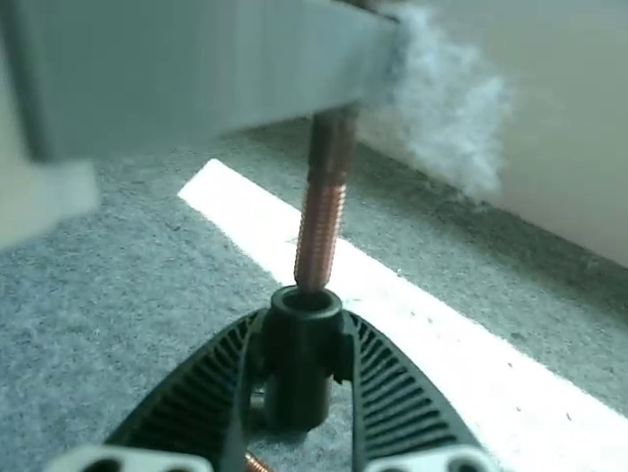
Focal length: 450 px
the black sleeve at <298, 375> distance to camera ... 11.2 centimetres.
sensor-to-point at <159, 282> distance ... 31.8 centimetres.
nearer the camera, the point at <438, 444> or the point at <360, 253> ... The point at <438, 444>.
